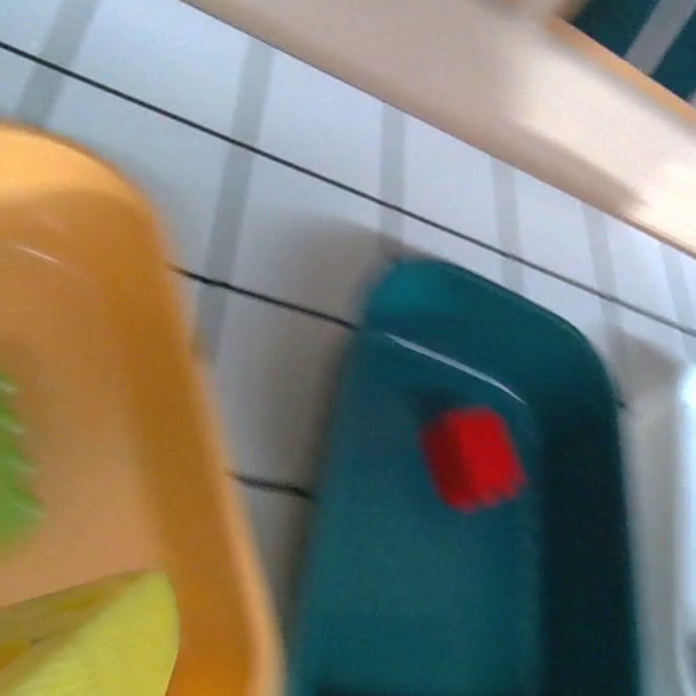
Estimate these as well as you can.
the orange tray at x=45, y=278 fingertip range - 25.3 cm
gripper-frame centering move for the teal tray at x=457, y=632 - right by 1.1 cm; down by 18.1 cm
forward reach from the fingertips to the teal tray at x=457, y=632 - 15.2 cm
